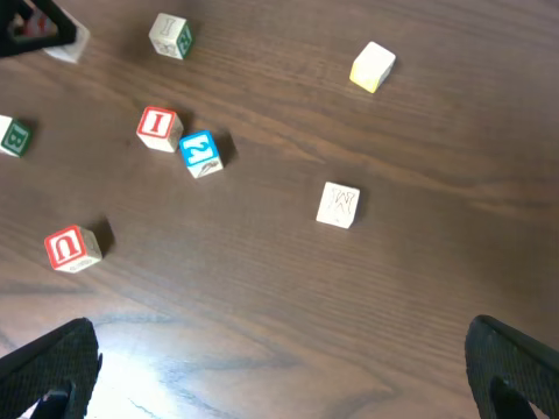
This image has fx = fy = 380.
Question: From the camera, how far is the spot at (500, 397)?
Answer: 79mm

Question: How far does the spot at (233, 85) lie from the point of view of this shot?
Answer: 392mm

Question: The spot at (461, 210) is how far from the camera?
Answer: 352mm

